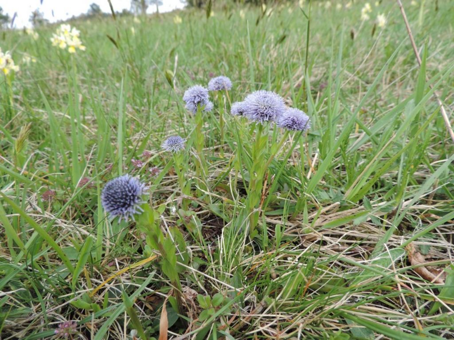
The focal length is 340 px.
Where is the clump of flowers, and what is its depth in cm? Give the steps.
Pixel: (123, 196)
Endpoints: (107, 212), (139, 181)
Apparent span = sqrt((139 - 107)**2 + (212 - 181)**2) = 45 px
Real span ~ 1.8 cm
Depth = focal length * real span / apparent span = 340 * 1.8 / 45 = 13.6 cm
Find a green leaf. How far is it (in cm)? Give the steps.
Pixel: (82, 260)
Endpoints: (72, 288), (91, 236)
Apparent span = sqrt((91 - 72)**2 + (288 - 236)**2) = 55 px
Real span ~ 2.8 cm
Depth = focal length * real span / apparent span = 340 * 2.8 / 55 = 17.3 cm
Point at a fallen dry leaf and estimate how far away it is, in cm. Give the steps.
Pixel: (424, 269)
Endpoints: (406, 248), (443, 283)
Apparent span = sqrt((443 - 406)**2 + (283 - 248)**2) = 51 px
Real span ~ 2.9 cm
Depth = focal length * real span / apparent span = 340 * 2.9 / 51 = 19.3 cm
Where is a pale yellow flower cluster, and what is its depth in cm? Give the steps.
Pixel: (68, 38)
Endpoints: (55, 32), (85, 48)
Apparent span = sqrt((85 - 55)**2 + (48 - 32)**2) = 34 px
Real span ~ 4.6 cm
Depth = focal length * real span / apparent span = 340 * 4.6 / 34 = 46.0 cm
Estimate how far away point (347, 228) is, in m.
0.209
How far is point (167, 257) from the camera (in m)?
0.153
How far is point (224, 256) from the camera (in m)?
0.181
